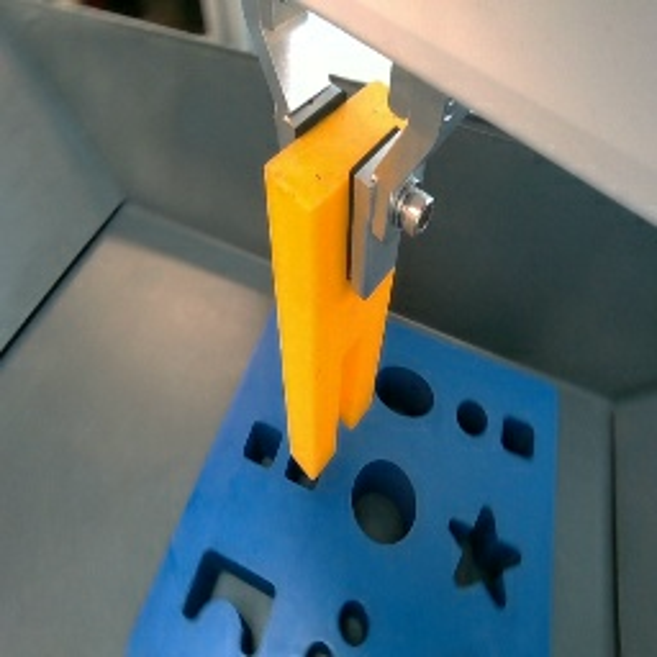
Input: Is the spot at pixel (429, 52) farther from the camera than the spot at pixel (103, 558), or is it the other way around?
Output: The spot at pixel (103, 558), I'd say.
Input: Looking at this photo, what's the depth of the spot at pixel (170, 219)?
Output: Close to 46.0 cm.
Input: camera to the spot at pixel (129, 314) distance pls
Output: Approximately 40.1 cm.
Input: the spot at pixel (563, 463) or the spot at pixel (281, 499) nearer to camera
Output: It looks like the spot at pixel (281, 499) is nearer.
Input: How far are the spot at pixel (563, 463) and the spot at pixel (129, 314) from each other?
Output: About 41.1 cm apart.
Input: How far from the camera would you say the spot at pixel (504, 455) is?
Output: About 28.0 cm.
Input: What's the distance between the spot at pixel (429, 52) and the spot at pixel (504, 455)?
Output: Best guess: 25.6 cm.
